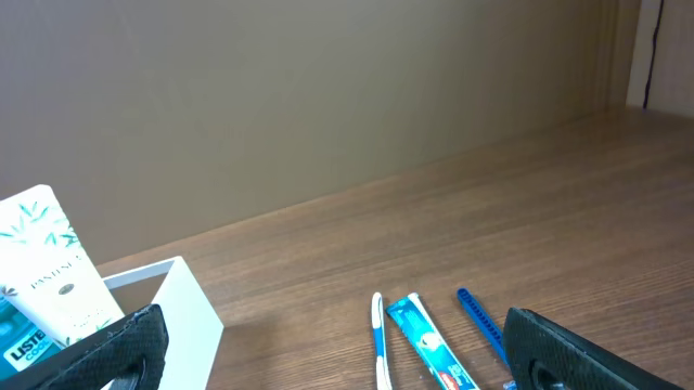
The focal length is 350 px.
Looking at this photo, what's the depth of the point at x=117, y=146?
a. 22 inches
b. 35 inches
a

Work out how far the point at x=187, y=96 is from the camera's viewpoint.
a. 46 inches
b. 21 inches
b

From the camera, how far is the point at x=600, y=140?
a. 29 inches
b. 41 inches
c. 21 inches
c

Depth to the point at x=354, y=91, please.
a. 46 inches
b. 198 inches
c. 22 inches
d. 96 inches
c

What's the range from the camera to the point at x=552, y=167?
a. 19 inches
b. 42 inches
a

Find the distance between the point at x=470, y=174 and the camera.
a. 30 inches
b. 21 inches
b

